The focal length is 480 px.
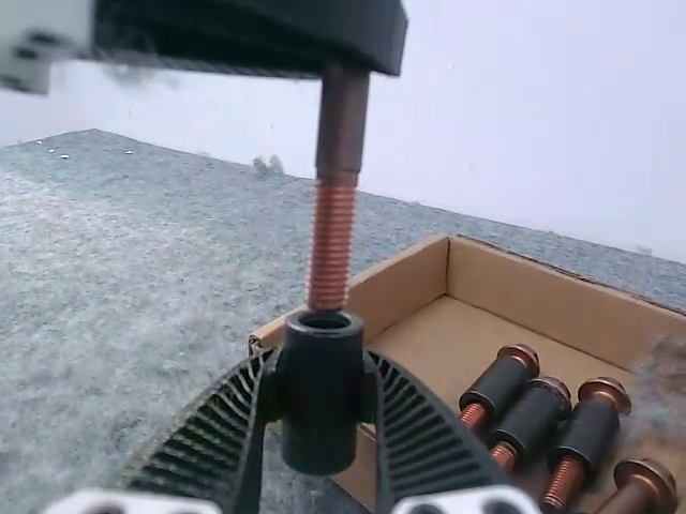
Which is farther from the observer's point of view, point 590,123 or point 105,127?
point 105,127

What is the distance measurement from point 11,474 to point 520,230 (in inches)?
15.03

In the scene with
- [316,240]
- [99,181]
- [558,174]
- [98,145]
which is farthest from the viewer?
[98,145]

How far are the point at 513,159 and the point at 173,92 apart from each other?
39.2cm

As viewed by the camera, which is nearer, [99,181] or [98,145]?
[99,181]

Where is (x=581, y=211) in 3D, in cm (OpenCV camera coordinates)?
(19.0, -3.9, 40.6)

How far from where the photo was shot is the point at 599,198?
0.40m

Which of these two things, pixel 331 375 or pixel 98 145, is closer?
pixel 331 375

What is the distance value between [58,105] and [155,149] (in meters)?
0.20

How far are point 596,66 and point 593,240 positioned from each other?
5.45 inches

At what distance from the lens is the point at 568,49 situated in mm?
365

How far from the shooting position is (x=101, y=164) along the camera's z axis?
0.52 metres

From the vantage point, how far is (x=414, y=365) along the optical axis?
0.796 feet

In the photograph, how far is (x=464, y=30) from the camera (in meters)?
0.39

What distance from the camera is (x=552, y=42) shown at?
0.37 meters

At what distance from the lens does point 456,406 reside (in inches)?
8.64

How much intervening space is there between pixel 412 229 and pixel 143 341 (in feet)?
0.77

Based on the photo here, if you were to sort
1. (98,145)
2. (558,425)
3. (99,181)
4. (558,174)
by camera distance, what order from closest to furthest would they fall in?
(558,425)
(558,174)
(99,181)
(98,145)

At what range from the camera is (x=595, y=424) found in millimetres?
196

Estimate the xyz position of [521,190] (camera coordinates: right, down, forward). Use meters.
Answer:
(0.146, -0.059, 0.422)

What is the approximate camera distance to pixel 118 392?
21.4 centimetres

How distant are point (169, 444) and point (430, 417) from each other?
0.05 metres

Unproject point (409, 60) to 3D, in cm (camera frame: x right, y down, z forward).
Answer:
(4.9, -17.2, 42.3)
